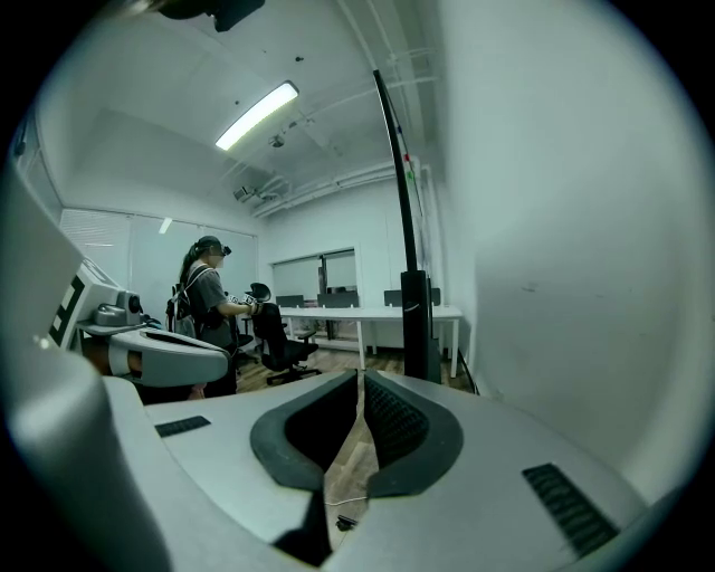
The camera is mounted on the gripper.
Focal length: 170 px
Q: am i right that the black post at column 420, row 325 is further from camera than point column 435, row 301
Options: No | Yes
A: No
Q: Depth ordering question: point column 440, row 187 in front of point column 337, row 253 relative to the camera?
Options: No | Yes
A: Yes
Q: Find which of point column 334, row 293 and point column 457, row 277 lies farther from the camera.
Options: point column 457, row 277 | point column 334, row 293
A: point column 334, row 293
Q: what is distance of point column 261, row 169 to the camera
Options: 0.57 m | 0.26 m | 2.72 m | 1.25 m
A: 2.72 m
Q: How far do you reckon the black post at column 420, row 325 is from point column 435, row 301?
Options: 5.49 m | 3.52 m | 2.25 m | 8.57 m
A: 2.25 m
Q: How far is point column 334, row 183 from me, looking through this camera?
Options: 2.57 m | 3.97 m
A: 2.57 m
